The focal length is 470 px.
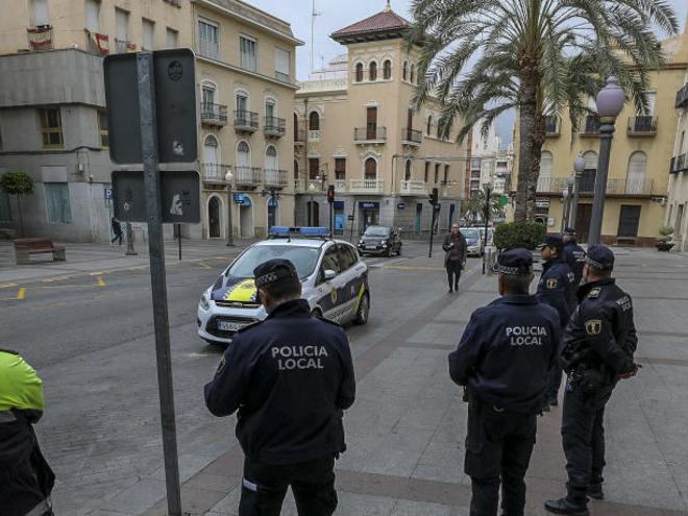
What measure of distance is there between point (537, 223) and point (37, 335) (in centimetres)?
1535

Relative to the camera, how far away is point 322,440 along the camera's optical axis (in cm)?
234

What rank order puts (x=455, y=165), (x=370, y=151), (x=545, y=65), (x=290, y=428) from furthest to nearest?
(x=455, y=165)
(x=370, y=151)
(x=545, y=65)
(x=290, y=428)

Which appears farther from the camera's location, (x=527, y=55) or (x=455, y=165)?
(x=455, y=165)

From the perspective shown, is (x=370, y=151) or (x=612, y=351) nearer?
(x=612, y=351)

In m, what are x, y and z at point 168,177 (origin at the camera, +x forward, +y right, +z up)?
(2.80, -1.05, 0.48)

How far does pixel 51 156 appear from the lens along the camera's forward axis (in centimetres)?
2493

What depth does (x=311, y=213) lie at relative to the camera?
45.0 m

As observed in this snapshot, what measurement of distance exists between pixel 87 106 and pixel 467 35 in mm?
19808

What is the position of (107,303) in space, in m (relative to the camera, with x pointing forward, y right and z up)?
(10.71, -5.44, -1.05)

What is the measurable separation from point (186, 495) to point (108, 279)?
12659 mm

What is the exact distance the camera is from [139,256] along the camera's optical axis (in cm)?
2045

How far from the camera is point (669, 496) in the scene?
3691 mm

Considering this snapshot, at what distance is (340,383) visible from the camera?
97.2 inches

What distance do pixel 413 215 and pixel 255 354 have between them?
42.3 meters

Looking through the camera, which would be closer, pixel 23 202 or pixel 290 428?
pixel 290 428

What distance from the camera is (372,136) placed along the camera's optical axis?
137 feet

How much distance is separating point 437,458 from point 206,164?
1204 inches

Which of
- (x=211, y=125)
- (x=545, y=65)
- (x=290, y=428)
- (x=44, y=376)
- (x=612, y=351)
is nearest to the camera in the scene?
(x=290, y=428)

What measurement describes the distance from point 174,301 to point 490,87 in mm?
13011

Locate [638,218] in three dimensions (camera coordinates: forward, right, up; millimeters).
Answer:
(33760, 20349, 2756)

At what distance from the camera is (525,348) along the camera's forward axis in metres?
2.90

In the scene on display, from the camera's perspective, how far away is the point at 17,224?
26585mm
